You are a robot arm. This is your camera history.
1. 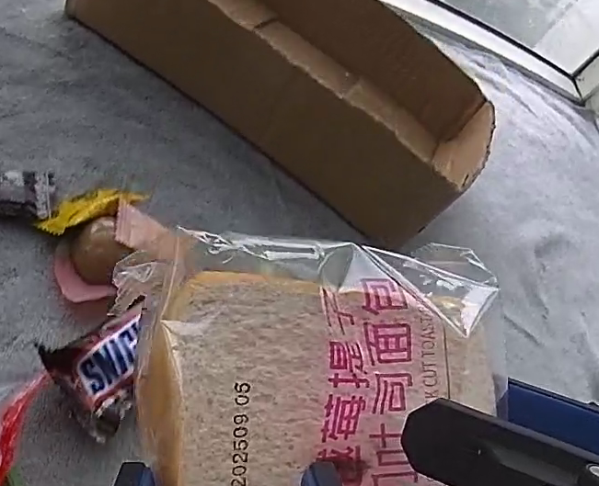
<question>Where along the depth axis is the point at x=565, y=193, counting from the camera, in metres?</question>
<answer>0.554</answer>
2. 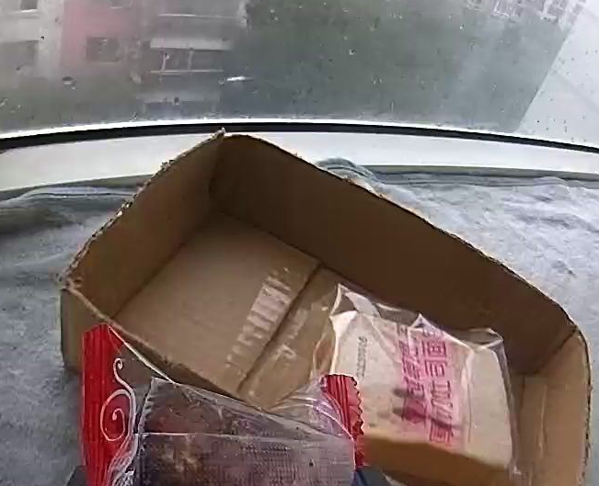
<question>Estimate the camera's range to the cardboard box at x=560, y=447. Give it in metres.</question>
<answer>0.264</answer>
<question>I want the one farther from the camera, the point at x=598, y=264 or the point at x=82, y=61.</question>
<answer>point at x=598, y=264</answer>
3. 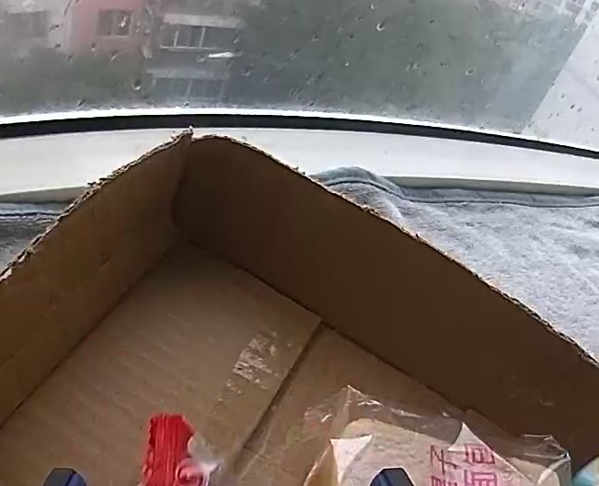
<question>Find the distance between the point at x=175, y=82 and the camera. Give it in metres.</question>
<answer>0.290</answer>
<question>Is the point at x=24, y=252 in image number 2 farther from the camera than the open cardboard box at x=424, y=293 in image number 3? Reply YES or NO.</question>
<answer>YES</answer>
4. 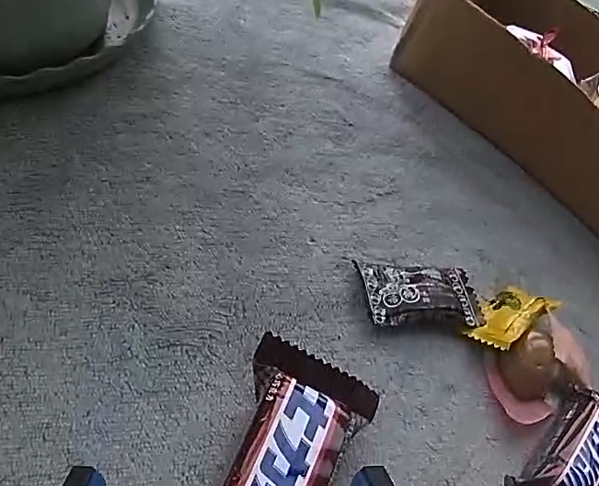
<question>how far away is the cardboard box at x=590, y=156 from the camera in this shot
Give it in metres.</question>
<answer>0.262</answer>
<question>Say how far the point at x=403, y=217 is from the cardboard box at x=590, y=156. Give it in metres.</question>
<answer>0.115</answer>
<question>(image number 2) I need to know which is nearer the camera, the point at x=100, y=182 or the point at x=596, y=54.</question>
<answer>point at x=100, y=182</answer>
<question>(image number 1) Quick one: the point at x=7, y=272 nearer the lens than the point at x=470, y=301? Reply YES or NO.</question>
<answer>NO</answer>
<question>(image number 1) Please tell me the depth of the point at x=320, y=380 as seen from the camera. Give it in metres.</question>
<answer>0.124</answer>
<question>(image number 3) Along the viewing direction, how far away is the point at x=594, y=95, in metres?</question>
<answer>0.443</answer>
